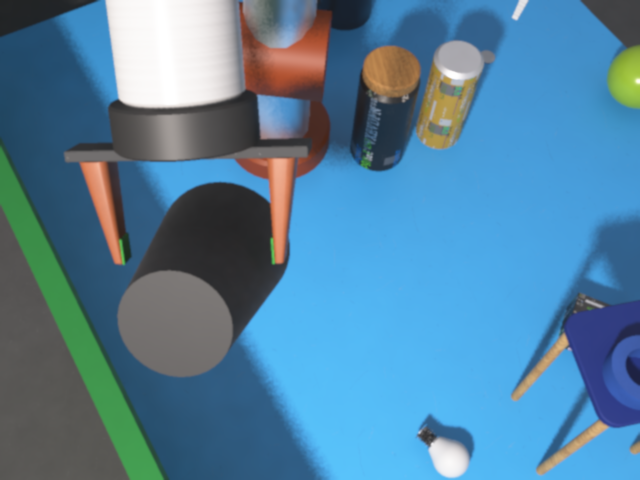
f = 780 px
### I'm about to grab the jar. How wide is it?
5.9 cm

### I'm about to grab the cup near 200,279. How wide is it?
6.7 cm

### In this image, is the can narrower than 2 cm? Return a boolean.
false

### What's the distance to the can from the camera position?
83.7 cm

